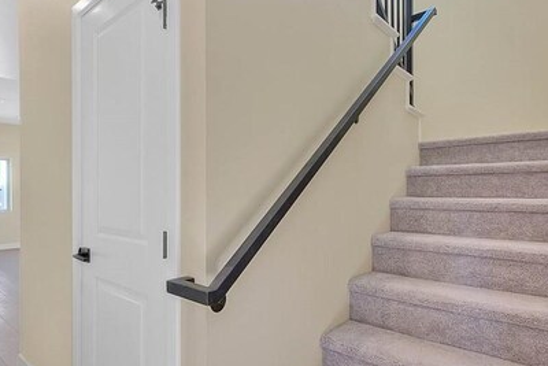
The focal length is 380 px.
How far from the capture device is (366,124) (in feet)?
6.82

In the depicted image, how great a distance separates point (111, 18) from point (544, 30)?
3292 mm

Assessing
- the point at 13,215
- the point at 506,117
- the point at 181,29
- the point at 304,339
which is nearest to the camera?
the point at 181,29

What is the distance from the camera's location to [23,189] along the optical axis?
228cm

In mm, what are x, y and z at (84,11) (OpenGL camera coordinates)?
(-919, 821, -1777)

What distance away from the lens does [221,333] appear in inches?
46.1

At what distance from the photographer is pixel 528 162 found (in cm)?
221

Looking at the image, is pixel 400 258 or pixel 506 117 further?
pixel 506 117

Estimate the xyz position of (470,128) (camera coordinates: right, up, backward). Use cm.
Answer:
(168, 46, -361)

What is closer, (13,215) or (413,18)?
(413,18)

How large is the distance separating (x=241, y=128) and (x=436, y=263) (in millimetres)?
1184

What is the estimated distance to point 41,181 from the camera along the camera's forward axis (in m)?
2.08

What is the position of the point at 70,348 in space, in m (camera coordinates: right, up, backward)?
(-1.05, -0.86, -1.79)

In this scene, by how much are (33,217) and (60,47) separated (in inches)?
40.3

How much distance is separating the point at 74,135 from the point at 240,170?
1.02 m

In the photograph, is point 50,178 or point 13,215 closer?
point 50,178

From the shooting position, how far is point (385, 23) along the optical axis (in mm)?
2254

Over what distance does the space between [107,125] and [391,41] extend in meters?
1.68

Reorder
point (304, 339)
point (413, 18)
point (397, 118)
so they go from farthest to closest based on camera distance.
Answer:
point (413, 18) > point (397, 118) > point (304, 339)

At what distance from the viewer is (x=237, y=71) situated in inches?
50.5

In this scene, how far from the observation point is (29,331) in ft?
7.17

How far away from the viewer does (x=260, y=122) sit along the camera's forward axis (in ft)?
4.51

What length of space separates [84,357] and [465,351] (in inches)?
65.5
